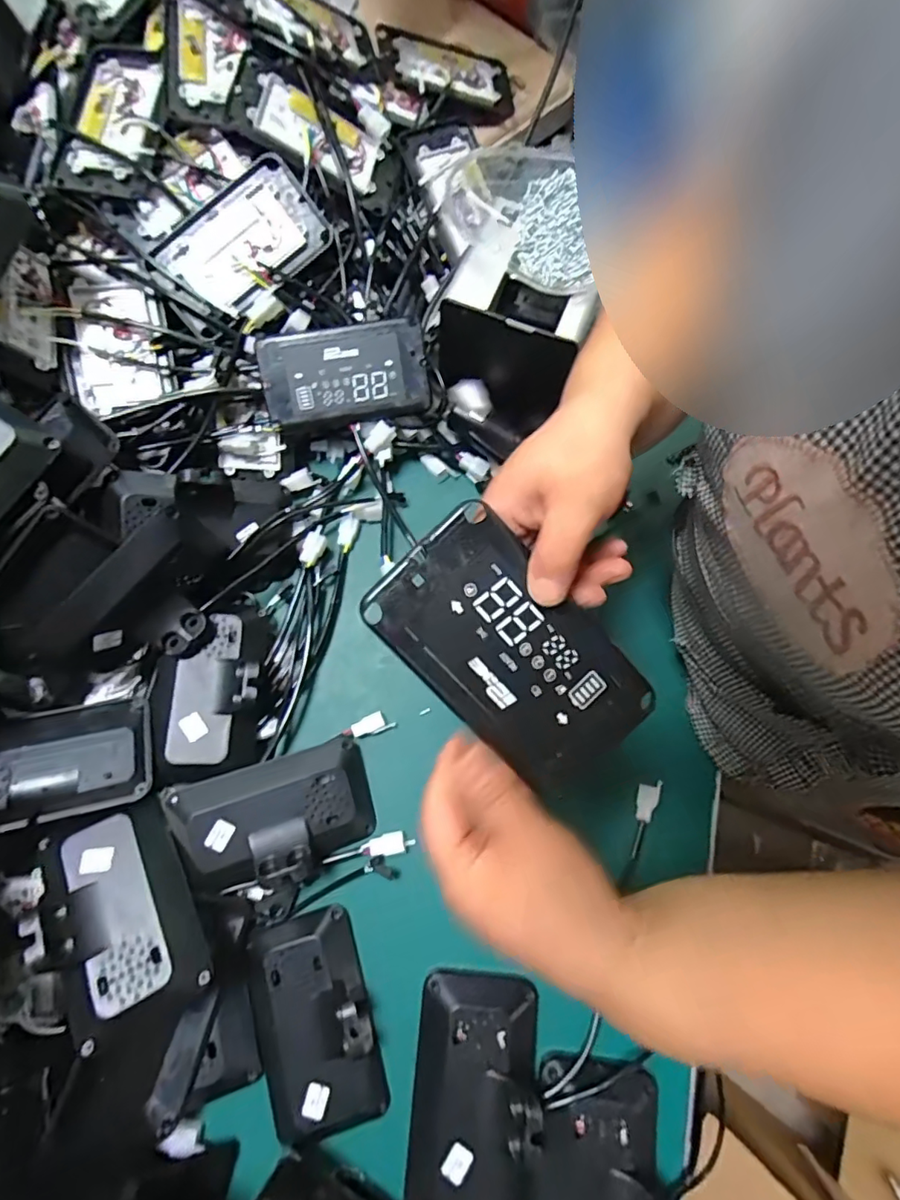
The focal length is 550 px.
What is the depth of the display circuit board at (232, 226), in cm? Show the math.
Edges: (176, 284), (300, 184)
Physical span ≈ 14.5 cm
Span in the image = sqrt((300 - 176)^2 + (284 - 184)^2) = 159 px
Distance from the camera = focal length * physical span / span in the image = 550 * 14.5 / 159 = 50.2 cm
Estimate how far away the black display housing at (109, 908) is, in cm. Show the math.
Edges: (63, 827), (132, 1013)
Physical span ≈ 14.4 cm
Span in the image = sqrt((132 - 63)^2 + (1013 - 827)^2) = 198 px
Distance from the camera = focal length * physical span / span in the image = 550 * 14.4 / 198 = 40.0 cm
